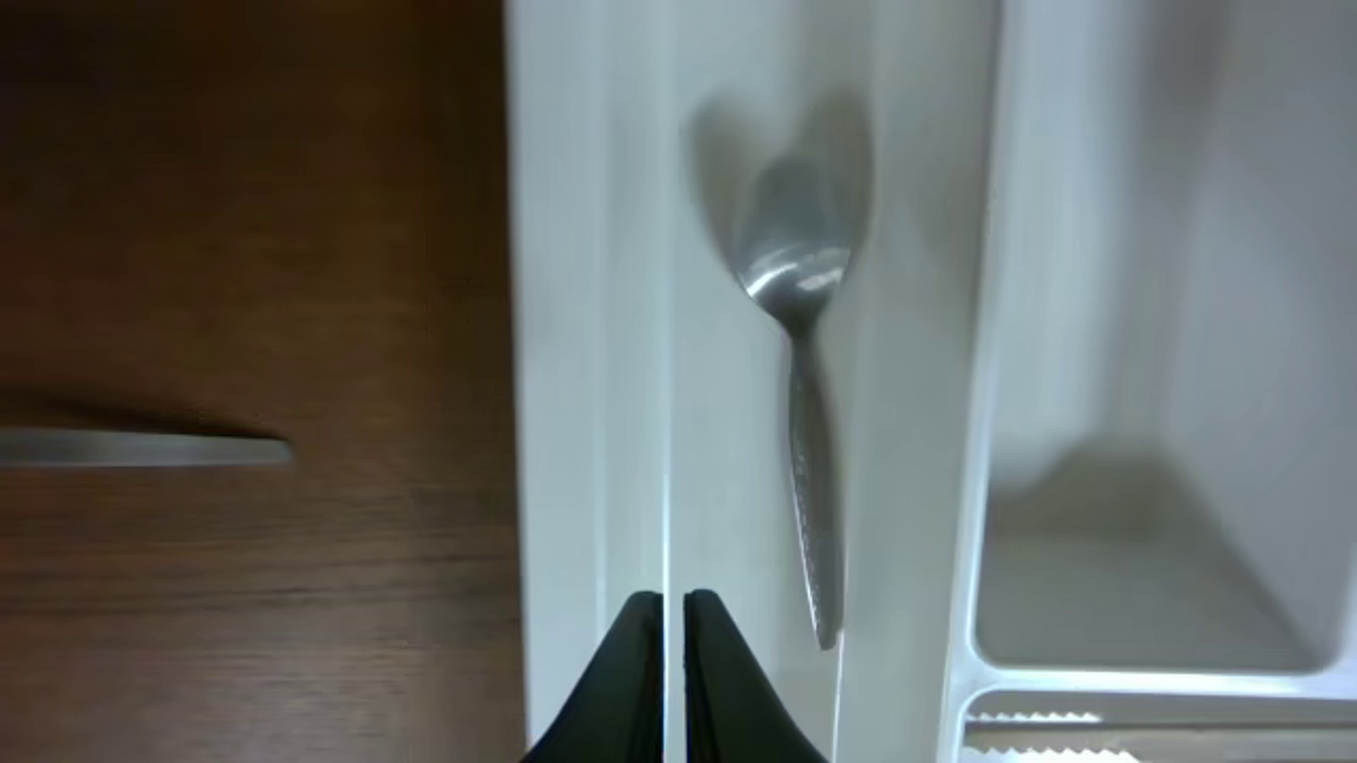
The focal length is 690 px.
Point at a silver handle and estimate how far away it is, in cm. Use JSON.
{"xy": [808, 424], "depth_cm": 19.2}
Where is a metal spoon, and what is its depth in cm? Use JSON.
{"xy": [794, 253], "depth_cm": 18.3}
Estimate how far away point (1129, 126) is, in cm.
17.7
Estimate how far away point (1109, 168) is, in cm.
17.9
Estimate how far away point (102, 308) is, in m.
0.197
